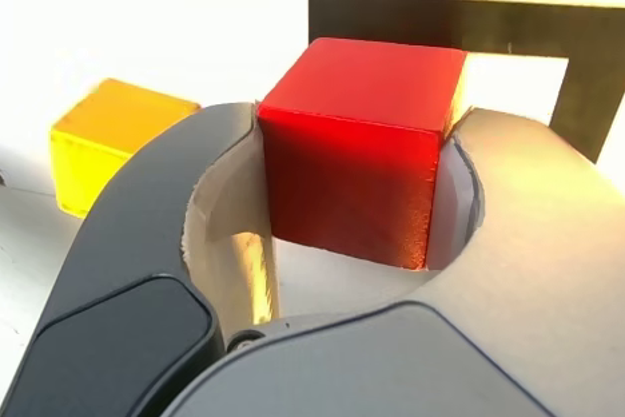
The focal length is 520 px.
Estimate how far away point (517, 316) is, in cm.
6.0
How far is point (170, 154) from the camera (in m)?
0.099
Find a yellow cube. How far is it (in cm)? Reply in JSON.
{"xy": [119, 116], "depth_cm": 18.9}
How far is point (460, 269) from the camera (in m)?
0.066
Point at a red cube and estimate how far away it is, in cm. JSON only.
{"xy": [363, 191], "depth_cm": 10.9}
